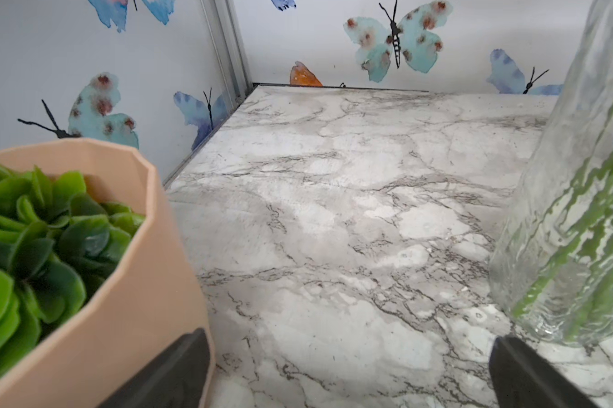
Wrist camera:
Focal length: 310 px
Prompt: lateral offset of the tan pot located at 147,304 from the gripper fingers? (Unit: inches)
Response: Left: 2.7 in

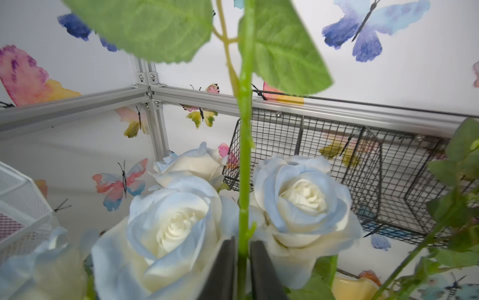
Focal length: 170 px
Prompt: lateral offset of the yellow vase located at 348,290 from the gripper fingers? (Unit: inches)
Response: Right: 5.9 in

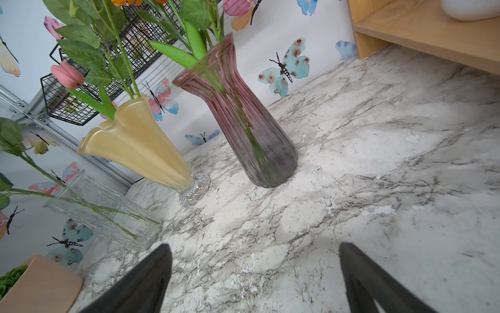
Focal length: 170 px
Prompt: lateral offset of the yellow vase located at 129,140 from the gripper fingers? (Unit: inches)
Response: Left: 8.3 in

